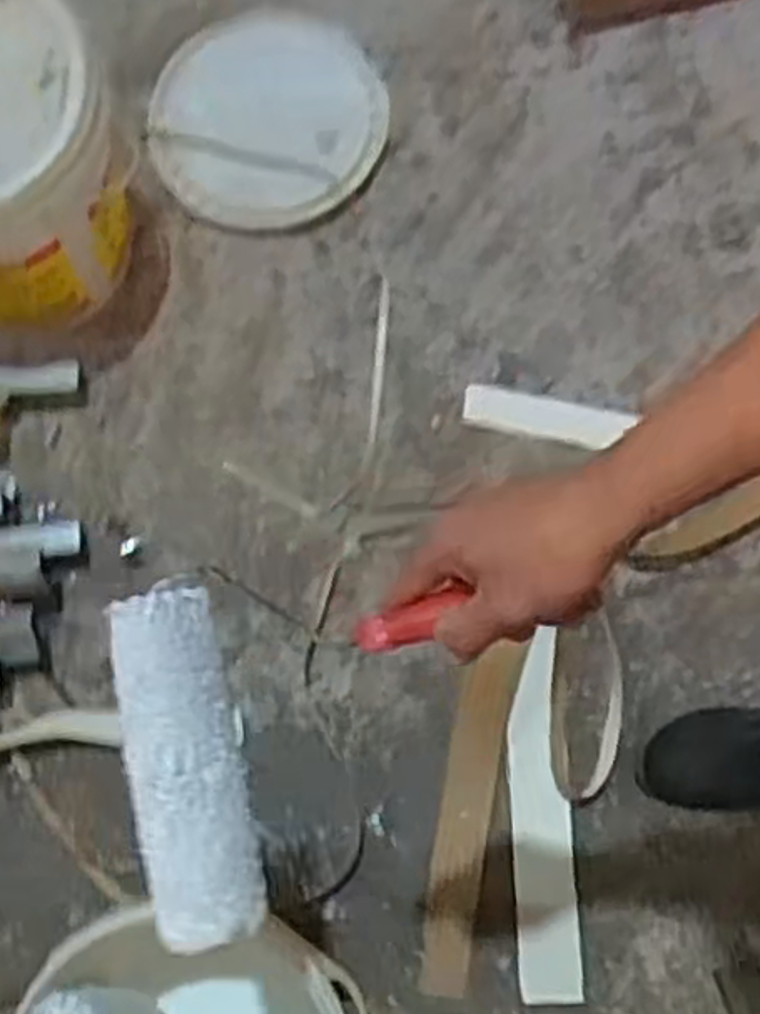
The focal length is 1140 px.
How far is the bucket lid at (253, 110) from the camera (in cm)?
135.4
